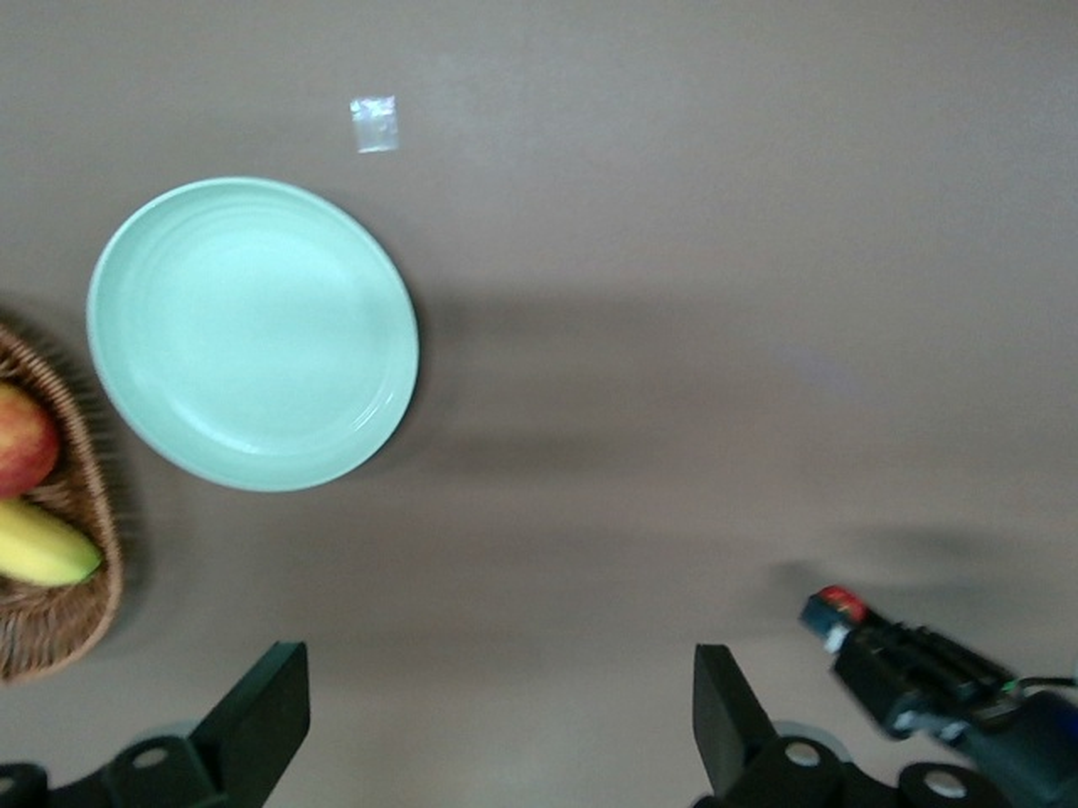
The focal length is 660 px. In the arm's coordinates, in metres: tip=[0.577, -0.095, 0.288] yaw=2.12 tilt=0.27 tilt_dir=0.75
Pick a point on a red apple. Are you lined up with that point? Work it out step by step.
Red apple: at (27, 428)
Where the gripper would land: (503, 354)
Gap right in the picture ≈ -0.285 m
Gap up in the picture ≈ -0.023 m
Picture right, in the arm's axes = (cos(yaw), sin(yaw)) = (cos(2.12), sin(2.12)) = (-0.522, 0.853)
Picture up, in the arm's axes = (-sin(yaw), cos(yaw)) = (-0.853, -0.522)
Move = gap right × picture right + gap up × picture up = -0.285 × (-0.522, 0.853) + (-0.023) × (-0.853, -0.522) = (0.168, -0.231) m
Goal = tip + move = (0.577, -0.095) + (0.168, -0.231) = (0.745, -0.326) m
Length of the move = √(0.168² + (-0.231)²) = 0.286 m
Lined up (within 0.02 m)? 0.286 ≥ 0.02, so no
